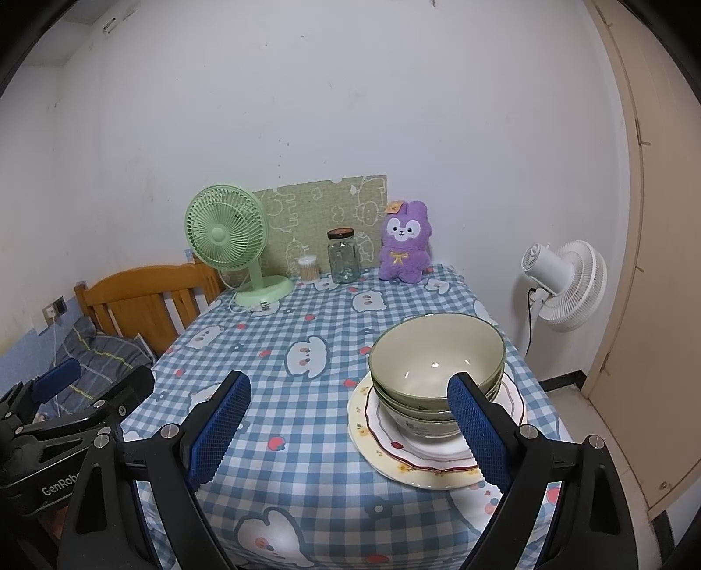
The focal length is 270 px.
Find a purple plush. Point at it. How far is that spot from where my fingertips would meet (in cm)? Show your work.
Where the fingertips would meet: at (350, 375), depth ~ 12.9 cm
Purple plush: at (405, 241), depth ~ 66.8 cm
Forward = object depth - fingertip depth = 66.8 - 12.9 = 53.9 cm
Right of the fingertips ~ 14.6 cm
Down from the fingertips ~ -18.8 cm
Straight-line distance = sqrt(forward**2 + right**2 + down**2) = sqrt(53.9**2 + 14.6**2 + (-18.8)**2) = 58.9 cm
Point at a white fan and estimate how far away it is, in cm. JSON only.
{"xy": [565, 285], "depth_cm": 58.5}
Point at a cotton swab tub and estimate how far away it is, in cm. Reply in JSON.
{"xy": [308, 268], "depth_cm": 74.2}
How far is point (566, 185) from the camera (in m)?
0.642
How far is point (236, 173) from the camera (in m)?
0.693
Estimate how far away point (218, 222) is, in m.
0.535
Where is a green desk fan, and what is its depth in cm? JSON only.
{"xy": [226, 237], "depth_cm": 55.3}
